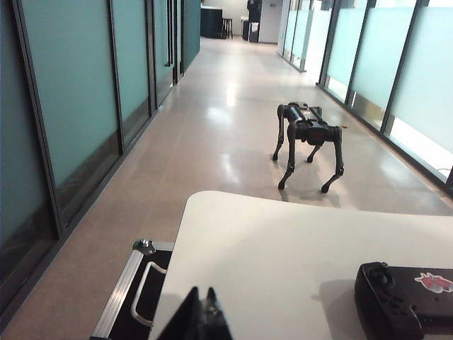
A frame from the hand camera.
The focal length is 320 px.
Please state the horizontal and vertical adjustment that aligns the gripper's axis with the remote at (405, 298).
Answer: right: 20.3 cm and down: 22.5 cm
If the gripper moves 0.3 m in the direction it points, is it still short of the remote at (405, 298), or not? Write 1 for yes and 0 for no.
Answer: 0
